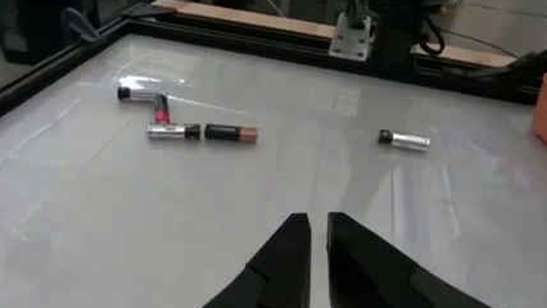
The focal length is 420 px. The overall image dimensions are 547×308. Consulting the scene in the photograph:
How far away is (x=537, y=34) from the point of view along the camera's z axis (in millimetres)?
3300

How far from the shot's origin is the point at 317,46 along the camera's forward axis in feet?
1.92

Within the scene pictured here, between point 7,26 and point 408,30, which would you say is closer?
point 408,30

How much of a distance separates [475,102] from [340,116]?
0.19 metres

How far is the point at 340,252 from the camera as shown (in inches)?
3.43

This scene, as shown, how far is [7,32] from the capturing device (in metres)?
2.37

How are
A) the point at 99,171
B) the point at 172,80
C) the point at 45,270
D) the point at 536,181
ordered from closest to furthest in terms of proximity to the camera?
1. the point at 45,270
2. the point at 99,171
3. the point at 536,181
4. the point at 172,80

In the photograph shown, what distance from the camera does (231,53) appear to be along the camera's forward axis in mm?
563

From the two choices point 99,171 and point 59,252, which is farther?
point 99,171

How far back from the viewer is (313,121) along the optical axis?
0.44 m

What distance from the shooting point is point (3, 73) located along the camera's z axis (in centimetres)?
221.0

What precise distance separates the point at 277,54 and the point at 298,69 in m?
0.04

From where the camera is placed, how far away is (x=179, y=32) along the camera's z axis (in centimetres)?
57.7

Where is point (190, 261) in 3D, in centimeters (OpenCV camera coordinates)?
(-5.5, 7.1, 27.5)

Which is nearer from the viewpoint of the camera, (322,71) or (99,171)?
(99,171)

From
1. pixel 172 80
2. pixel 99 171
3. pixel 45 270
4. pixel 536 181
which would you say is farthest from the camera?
pixel 172 80

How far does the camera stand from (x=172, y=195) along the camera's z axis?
32.5cm

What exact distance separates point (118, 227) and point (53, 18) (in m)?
2.34

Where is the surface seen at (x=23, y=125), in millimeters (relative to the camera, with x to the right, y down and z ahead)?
(-230, -27, 384)

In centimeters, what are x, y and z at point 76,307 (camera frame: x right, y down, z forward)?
(-11.4, 8.9, 24.0)

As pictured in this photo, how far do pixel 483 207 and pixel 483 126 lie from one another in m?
0.15

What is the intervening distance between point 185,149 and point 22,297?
17.4 centimetres

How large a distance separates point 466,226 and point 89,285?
0.909 ft
